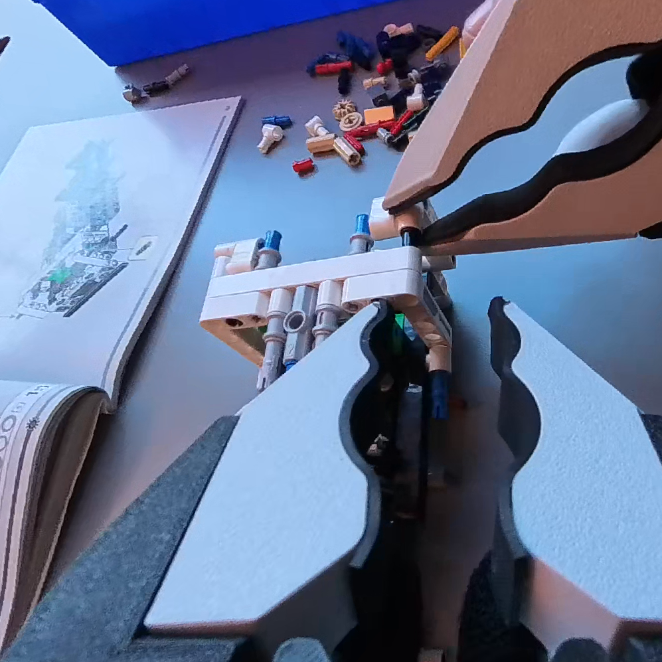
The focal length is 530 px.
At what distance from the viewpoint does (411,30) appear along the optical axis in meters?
0.302

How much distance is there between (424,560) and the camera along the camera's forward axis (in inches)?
6.71

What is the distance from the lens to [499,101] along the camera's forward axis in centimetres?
12.2

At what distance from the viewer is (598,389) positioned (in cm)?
9.2

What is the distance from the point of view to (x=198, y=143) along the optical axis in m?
0.340

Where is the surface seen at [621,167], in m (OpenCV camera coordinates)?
(0.071, -0.039, 0.119)

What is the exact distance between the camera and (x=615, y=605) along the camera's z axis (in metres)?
0.057

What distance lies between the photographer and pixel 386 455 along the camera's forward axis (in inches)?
6.10

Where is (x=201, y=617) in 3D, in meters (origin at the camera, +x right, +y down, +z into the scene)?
(-0.014, 0.034, 0.066)

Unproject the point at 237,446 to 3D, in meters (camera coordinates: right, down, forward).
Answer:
(-0.014, 0.020, 0.092)

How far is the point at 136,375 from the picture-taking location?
0.276 meters

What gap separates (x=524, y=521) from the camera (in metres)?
0.069
